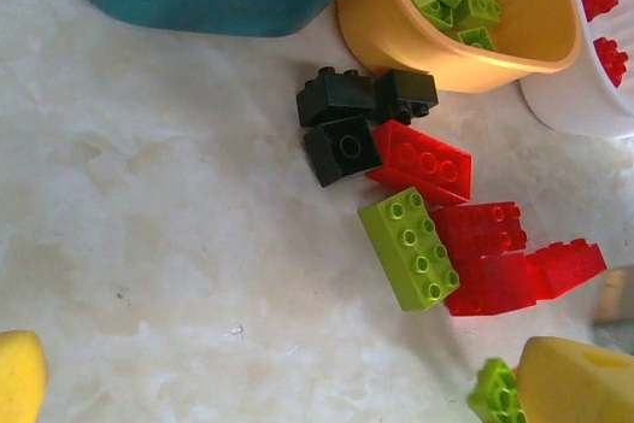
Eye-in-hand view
Prompt: Would you need to subtract from the green brick at x=493, y=399's x-coordinate to reach the centre's x?
(A) no
(B) yes
Response: B

Prompt: If I flick the orange-yellow tub at x=535, y=37 sideways toward whichever left-or-right border of the image is closest, does it go left or right?
(A) right
(B) left
Response: A

